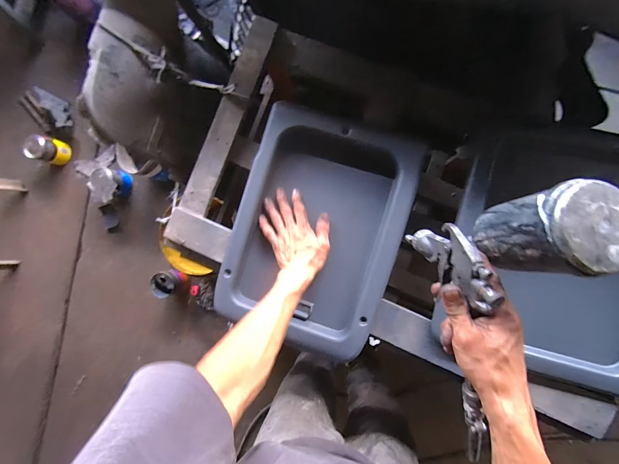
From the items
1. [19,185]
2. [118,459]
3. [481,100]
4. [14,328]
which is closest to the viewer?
[118,459]

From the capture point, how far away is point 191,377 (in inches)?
10.85

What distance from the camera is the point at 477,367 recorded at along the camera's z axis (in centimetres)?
27.7

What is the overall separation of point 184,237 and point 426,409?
1.126m

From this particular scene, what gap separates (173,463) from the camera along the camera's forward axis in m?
0.198

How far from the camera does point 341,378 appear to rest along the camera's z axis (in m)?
0.821

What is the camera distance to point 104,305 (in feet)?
4.269

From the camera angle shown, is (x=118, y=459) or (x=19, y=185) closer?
(x=118, y=459)

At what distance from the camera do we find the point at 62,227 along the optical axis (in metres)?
1.379

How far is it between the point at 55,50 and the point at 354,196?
1.668 m

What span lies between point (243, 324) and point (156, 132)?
511 mm

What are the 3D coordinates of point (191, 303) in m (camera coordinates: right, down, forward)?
(-0.518, 0.315, 1.272)

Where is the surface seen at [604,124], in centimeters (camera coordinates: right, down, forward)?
(82.7, -30.1, 81.1)

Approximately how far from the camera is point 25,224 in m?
1.337

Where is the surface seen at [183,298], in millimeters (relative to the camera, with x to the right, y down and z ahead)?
(-550, 291, 1264)

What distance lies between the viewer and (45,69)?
1361 mm

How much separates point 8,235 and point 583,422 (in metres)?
2.056

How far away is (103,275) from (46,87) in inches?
37.93

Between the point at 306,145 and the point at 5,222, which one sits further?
the point at 5,222

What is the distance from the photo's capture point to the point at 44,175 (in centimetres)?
128.3

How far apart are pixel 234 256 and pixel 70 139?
1.252 metres

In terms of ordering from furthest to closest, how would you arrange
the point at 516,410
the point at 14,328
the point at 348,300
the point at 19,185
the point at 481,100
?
the point at 14,328, the point at 19,185, the point at 481,100, the point at 348,300, the point at 516,410

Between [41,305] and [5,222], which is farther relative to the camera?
[41,305]
